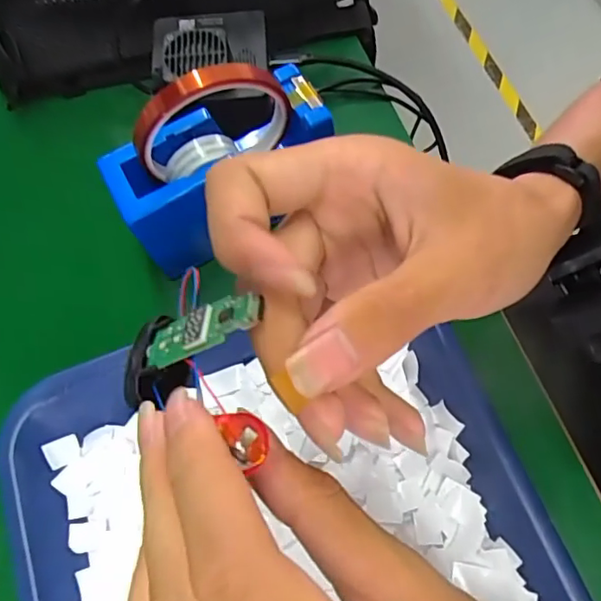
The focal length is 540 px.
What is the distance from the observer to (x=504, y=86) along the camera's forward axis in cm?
124.2

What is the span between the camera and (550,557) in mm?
259

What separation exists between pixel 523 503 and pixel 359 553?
16.5cm

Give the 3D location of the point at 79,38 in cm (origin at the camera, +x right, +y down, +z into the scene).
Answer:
(-15.9, -19.0, 39.4)

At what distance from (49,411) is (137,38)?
0.883ft

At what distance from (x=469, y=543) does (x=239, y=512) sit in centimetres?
20.5

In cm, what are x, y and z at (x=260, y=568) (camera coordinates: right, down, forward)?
(-0.8, 5.2, 10.8)

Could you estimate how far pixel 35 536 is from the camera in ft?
0.942

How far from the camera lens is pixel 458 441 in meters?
0.286

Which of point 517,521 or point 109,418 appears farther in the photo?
point 109,418

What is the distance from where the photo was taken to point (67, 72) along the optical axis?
1.327ft

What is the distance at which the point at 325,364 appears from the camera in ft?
0.450

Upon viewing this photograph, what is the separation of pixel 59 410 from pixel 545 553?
0.867 feet

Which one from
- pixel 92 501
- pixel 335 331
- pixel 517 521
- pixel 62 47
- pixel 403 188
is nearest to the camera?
pixel 335 331

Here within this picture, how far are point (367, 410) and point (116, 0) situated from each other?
36.4 cm

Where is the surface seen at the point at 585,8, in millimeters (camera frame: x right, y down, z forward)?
(788, -809, 1462)

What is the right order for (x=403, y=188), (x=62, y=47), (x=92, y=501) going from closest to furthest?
1. (x=403, y=188)
2. (x=92, y=501)
3. (x=62, y=47)

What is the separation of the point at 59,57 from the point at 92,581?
34.8 cm

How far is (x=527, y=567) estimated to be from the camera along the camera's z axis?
0.266m

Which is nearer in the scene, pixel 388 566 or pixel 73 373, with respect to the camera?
pixel 388 566

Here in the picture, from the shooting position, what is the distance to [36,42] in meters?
0.389

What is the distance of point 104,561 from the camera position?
11.50 inches

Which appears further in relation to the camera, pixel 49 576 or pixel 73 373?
pixel 73 373
